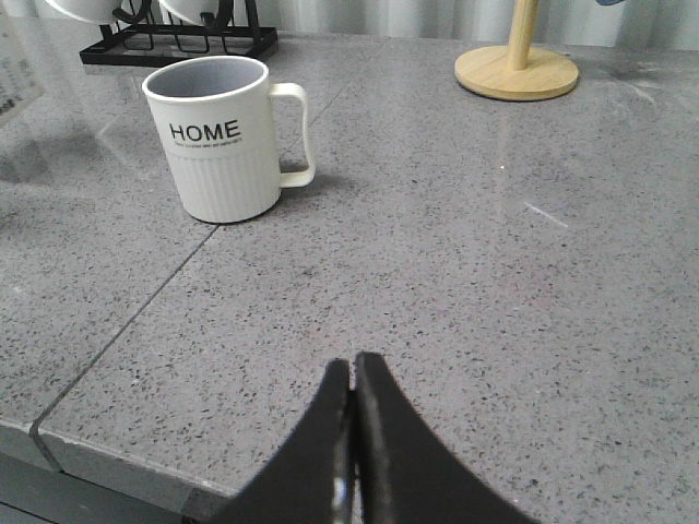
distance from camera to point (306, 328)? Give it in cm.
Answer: 30.7 cm.
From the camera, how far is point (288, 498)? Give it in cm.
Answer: 6.6 cm.
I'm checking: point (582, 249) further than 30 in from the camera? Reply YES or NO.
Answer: NO.
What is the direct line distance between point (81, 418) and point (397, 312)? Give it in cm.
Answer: 17.3 cm.
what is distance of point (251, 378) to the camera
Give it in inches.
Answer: 11.1 in.
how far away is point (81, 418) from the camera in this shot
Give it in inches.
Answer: 10.5 in.
